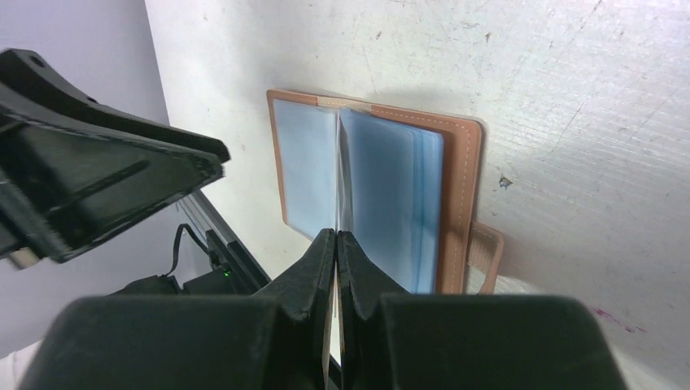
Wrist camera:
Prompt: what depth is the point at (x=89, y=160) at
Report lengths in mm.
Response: 165

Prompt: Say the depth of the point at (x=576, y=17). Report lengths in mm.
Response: 99

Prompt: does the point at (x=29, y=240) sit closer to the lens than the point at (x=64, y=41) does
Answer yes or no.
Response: Yes

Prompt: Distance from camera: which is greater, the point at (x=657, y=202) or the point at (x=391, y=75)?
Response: point at (x=391, y=75)

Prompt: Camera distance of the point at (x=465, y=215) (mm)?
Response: 147

